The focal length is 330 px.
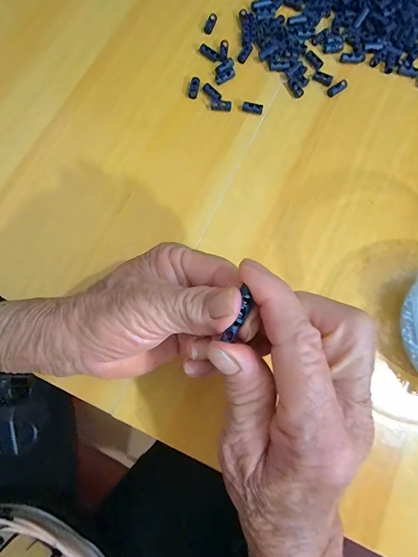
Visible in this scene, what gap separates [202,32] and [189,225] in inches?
7.99

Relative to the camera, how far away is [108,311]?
16.7 centimetres

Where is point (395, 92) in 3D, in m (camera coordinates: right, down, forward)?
(0.174, -0.173, 0.309)

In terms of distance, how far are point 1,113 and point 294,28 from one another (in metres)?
0.281

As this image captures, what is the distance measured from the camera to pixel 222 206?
0.274 metres

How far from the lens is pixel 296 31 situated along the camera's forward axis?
1.044 feet

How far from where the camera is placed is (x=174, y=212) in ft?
0.882

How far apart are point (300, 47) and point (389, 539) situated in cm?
40.3

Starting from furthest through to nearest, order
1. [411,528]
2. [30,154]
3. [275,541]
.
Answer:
[30,154], [411,528], [275,541]

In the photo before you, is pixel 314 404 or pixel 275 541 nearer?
pixel 314 404

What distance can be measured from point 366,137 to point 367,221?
0.081 m

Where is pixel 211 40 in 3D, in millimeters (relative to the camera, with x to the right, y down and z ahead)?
(3, -230, 321)

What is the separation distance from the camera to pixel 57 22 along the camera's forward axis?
31.1 centimetres

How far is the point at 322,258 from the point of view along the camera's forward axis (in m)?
0.266

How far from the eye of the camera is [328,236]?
271 mm

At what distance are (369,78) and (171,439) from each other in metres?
0.359

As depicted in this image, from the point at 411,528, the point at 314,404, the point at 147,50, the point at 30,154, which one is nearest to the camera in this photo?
the point at 314,404

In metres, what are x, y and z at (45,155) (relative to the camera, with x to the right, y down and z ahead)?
(-0.139, -0.105, 0.282)

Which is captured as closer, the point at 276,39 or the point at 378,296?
the point at 378,296

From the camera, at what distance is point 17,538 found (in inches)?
9.69

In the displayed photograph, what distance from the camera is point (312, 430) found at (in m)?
0.128

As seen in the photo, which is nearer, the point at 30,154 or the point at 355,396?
the point at 355,396

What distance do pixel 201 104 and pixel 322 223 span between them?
15.3 centimetres
